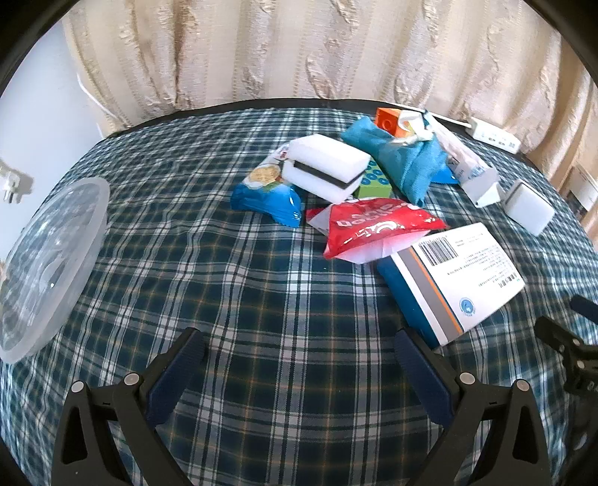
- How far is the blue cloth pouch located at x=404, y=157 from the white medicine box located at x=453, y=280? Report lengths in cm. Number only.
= 10.8
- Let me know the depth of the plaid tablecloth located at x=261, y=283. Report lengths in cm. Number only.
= 13.2
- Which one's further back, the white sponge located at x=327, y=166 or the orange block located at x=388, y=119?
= orange block
